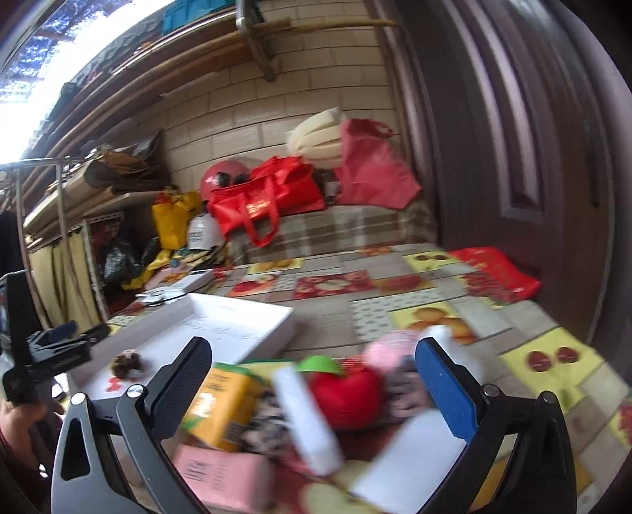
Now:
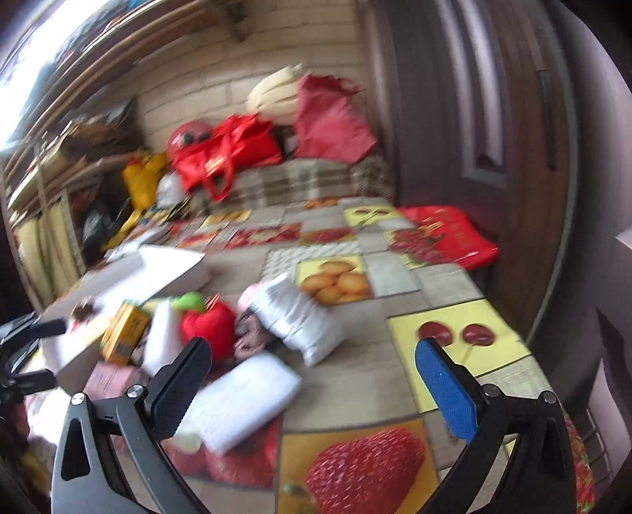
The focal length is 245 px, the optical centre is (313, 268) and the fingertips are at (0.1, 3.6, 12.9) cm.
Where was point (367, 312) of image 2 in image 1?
[482, 353]
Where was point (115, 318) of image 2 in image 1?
[207, 387]
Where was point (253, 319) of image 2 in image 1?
[419, 377]
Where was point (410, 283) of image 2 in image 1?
[501, 322]
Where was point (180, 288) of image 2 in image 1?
[273, 345]
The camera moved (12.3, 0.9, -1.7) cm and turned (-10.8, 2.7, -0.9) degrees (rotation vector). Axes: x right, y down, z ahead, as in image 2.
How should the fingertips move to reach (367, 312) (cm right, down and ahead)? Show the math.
In image 1: (482, 353)
Lens distortion: too large to triangulate
Estimated depth ≈ 25.9 cm
Right of the camera ≈ 5.9 cm
Down from the camera ≈ 4.9 cm
Offset = (right, down, depth) - fingertips = (5.9, 4.9, 25.9) - (0.1, 3.6, 12.9) = (5.8, 1.3, 13.0) cm
Between the fingers? no
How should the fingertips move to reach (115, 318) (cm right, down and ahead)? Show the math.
In image 1: (207, 387)
Lens distortion: too large to triangulate
Estimated depth ≈ 19.9 cm
Right of the camera ≈ -21.8 cm
Down from the camera ≈ 5.5 cm
Offset = (right, down, depth) - fingertips = (-21.8, 5.5, 19.9) - (0.1, 3.6, 12.9) = (-21.9, 1.9, 7.0) cm
Between the fingers? no
